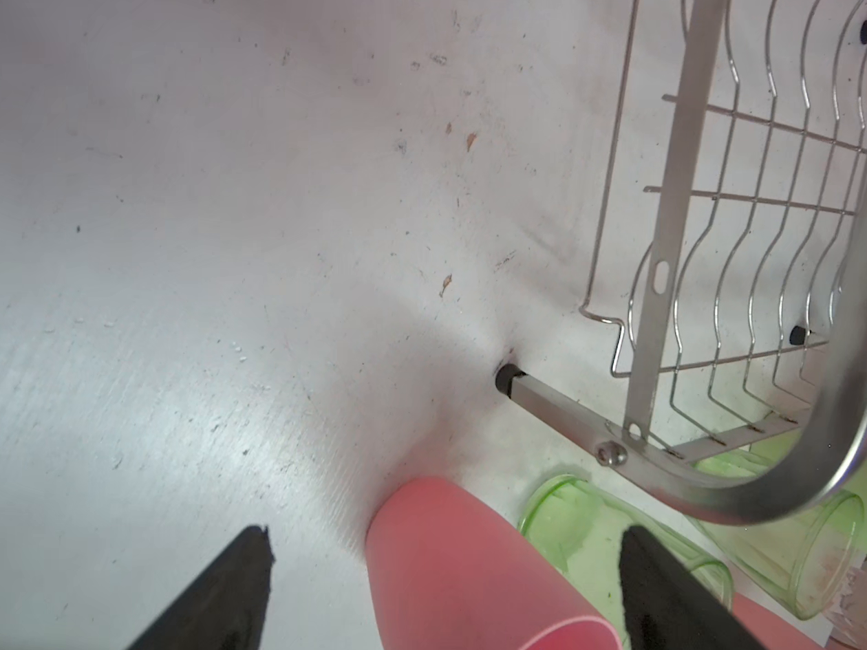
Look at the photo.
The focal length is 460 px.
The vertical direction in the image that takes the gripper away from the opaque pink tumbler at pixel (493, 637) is up.
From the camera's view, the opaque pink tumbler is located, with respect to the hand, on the right.
